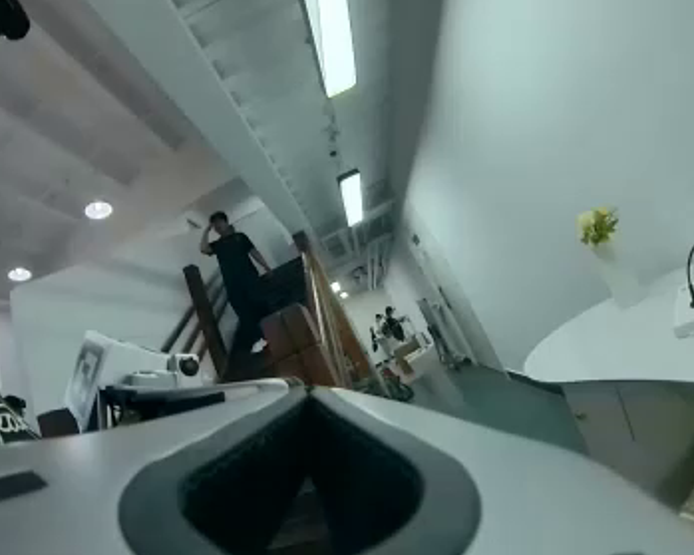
### distance the point at (539,134) and the point at (110,380)
(Unit: metres) Roughly is fine. Number only.
1.5

### distance the point at (303,2) and the point at (504,378)
(Unit: metres) Roughly is fine. Number only.
3.6

### distance the point at (203,122) and the point at (94,112)
(Unit: metres) Roughly is fine. Number only.
0.9

